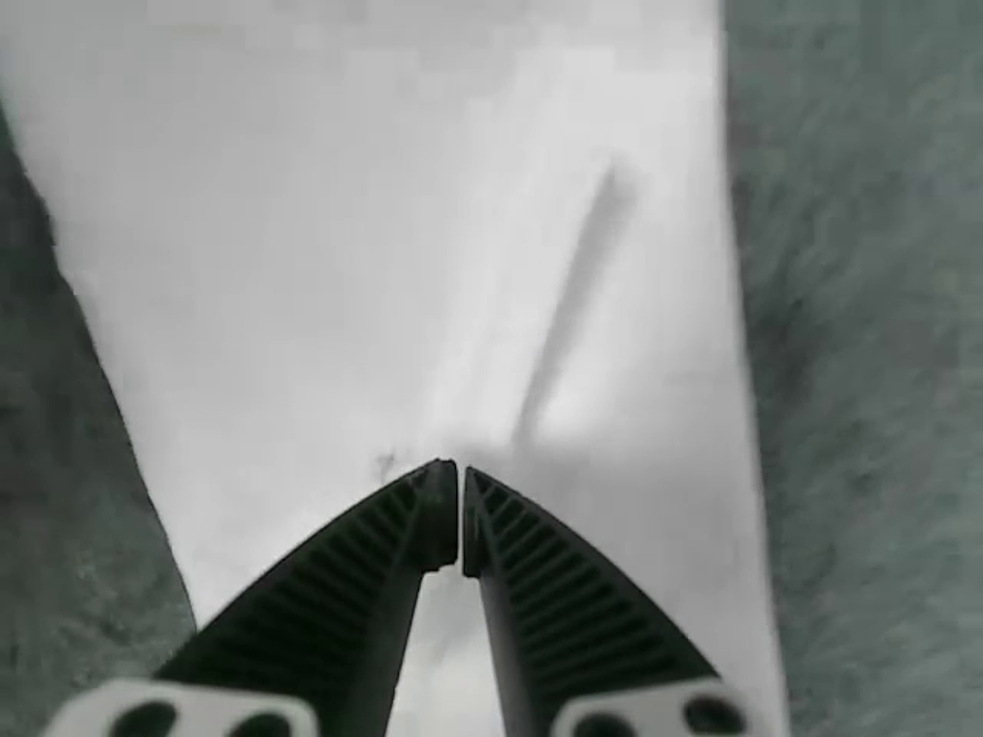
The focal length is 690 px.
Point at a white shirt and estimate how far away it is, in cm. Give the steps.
Pixel: (401, 261)
Opposite edges: (105, 367), (745, 367)
Span in the image = 745 - 105 = 640 px
True span ≈ 13.7 cm
Distance = focal length * true span / span in the image = 690 * 13.7 / 640 = 14.8 cm
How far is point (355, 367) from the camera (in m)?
0.15
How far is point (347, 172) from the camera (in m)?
0.13
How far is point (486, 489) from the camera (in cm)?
12.6
